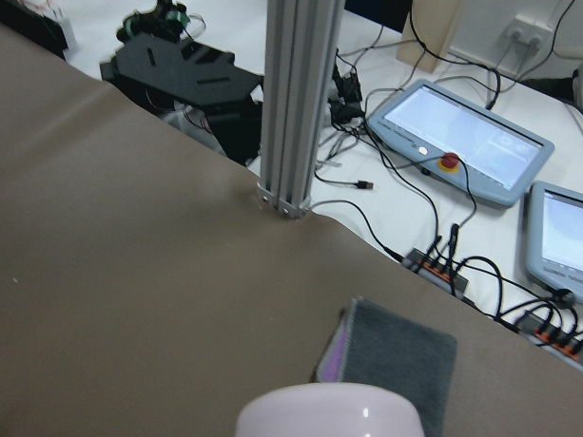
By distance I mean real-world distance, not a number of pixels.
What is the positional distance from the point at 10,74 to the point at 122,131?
238 mm

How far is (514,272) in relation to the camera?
0.682m

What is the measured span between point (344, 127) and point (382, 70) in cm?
23.0

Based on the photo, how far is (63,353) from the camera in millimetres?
445

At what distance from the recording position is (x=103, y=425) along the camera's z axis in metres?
0.409

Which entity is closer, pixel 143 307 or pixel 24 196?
pixel 143 307

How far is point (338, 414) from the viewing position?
0.393 feet

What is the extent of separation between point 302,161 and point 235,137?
25.0 cm

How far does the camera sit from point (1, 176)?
579mm

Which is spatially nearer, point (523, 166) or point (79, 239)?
point (79, 239)

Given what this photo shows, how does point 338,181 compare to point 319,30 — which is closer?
point 319,30

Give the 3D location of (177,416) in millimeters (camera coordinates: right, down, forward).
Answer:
(-109, 189, 419)

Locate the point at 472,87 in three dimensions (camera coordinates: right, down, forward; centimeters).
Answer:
(40.1, -29.1, 97.6)

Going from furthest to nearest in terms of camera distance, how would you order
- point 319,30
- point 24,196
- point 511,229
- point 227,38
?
point 227,38 > point 511,229 > point 24,196 > point 319,30

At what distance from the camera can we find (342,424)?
0.118 m

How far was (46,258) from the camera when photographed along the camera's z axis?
510mm

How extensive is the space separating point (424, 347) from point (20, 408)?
0.404 m

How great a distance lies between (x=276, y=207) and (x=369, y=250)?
0.435 feet

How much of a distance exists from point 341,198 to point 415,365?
0.347 m

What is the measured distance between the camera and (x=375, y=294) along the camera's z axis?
1.704 ft

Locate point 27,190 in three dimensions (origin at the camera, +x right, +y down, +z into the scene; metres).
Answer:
(-0.343, -0.037, 0.569)

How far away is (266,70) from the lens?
44.1 cm

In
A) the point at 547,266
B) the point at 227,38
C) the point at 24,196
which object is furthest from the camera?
the point at 227,38
